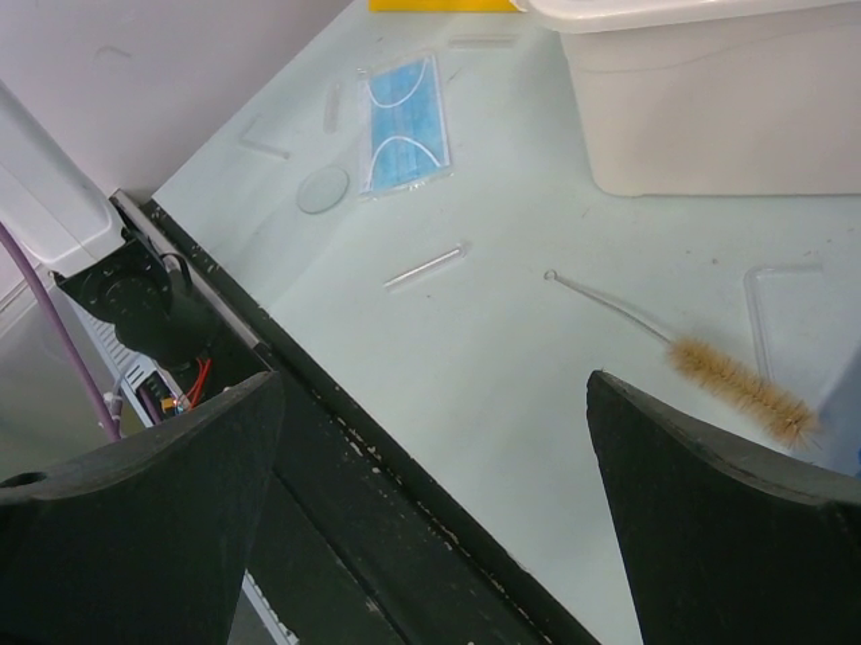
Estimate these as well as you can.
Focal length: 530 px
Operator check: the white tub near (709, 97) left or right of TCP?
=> right
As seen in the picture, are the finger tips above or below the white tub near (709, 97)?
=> below
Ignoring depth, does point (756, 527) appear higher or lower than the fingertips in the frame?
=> lower
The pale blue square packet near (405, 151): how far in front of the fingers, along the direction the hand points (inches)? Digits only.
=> 15.3
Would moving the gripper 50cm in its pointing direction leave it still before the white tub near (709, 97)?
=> no
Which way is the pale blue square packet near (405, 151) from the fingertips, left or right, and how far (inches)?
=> left by 1.2
